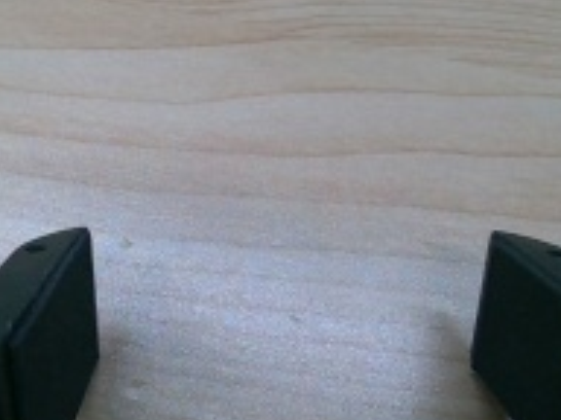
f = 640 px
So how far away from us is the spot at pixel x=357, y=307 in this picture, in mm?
approximately 109 mm
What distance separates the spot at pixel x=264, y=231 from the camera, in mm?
approximately 116 mm
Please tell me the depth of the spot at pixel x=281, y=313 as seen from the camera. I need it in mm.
approximately 107 mm
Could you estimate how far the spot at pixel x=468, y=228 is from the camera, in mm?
approximately 119 mm
